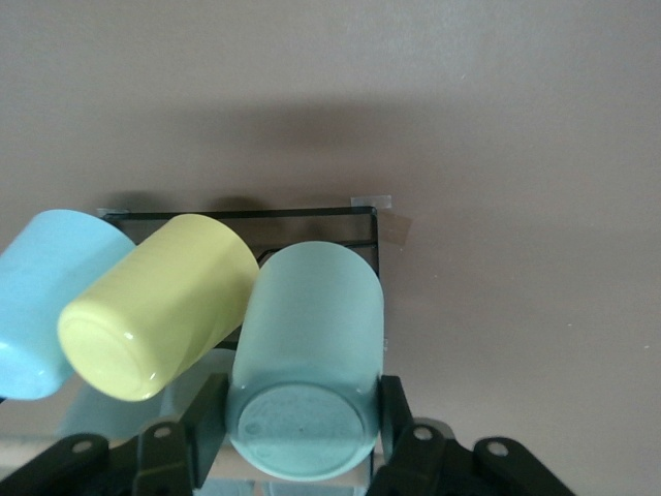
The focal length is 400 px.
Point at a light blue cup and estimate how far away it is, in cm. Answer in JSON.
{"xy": [308, 364], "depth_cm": 13.3}
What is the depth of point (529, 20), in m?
0.244
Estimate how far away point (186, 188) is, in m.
0.311
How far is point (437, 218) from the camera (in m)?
0.303
